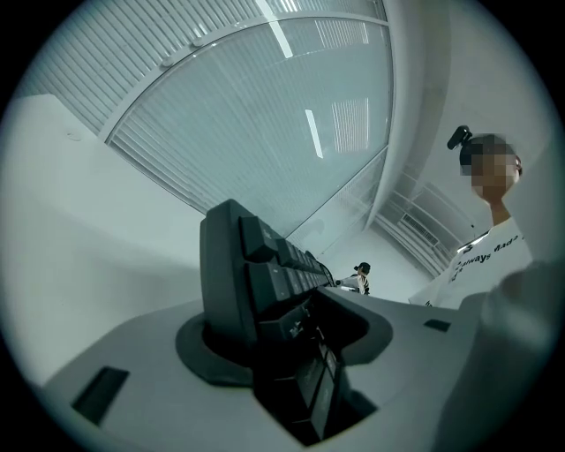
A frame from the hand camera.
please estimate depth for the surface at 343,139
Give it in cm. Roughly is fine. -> Approx. 67 centimeters
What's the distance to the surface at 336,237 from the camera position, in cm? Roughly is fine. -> Approx. 179 centimeters
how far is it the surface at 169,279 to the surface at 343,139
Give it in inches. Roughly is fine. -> Approx. 39 inches
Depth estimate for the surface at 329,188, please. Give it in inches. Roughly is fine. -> Approx. 36 inches
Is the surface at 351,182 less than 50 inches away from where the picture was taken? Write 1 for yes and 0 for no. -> 1
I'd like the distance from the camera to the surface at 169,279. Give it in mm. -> Approx. 230 millimeters
